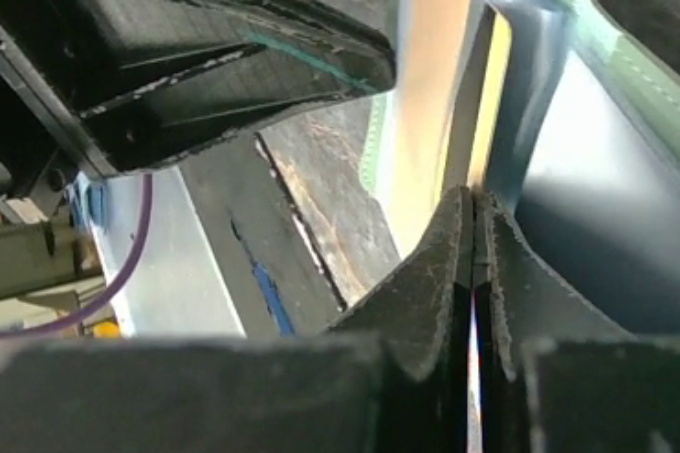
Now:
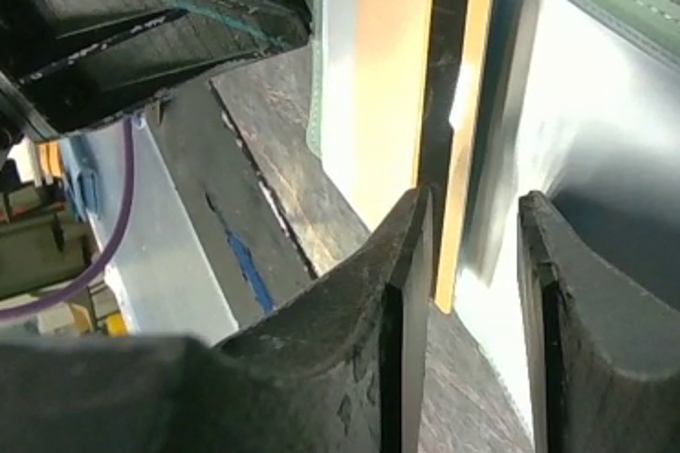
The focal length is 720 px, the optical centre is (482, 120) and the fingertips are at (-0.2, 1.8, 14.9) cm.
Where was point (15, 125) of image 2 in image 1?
[72, 162]
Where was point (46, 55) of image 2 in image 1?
[110, 87]
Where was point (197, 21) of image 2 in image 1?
[275, 57]
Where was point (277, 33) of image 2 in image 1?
[361, 76]
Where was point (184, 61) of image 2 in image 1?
[257, 99]
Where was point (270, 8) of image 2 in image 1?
[356, 47]
